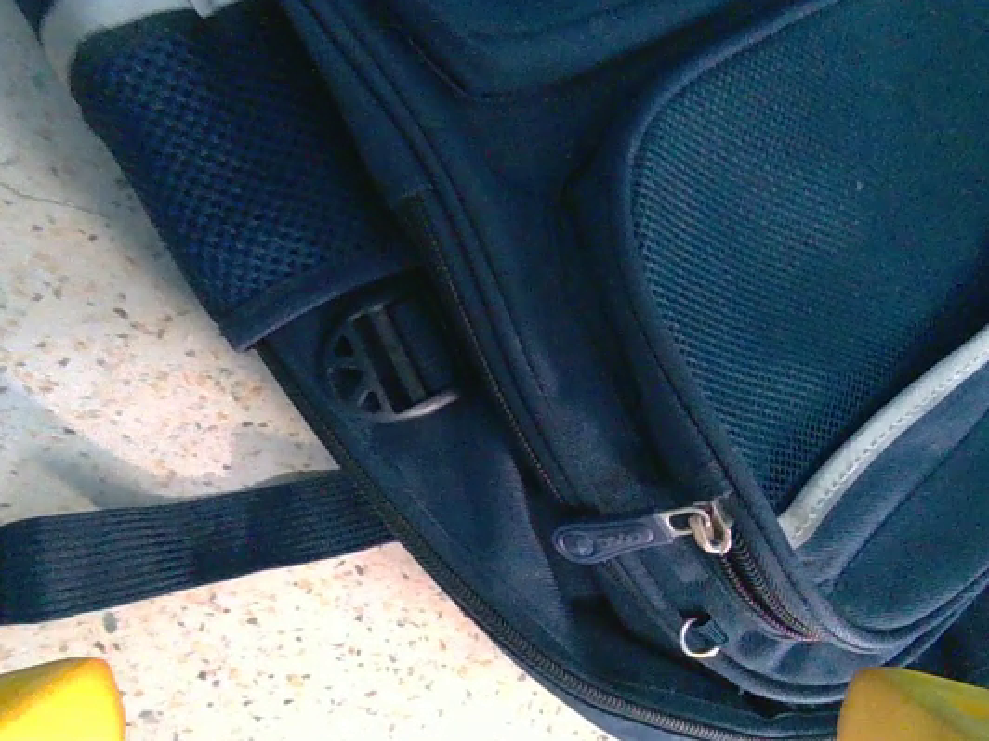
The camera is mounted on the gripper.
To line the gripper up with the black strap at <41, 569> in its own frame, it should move 10.9 cm left and 3.7 cm down.
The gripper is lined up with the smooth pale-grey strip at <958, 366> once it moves 12.9 cm right and 0.2 cm up.
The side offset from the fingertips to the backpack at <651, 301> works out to 3.6 cm right.
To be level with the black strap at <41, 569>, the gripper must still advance 7.5 cm.
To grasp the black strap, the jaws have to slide left.
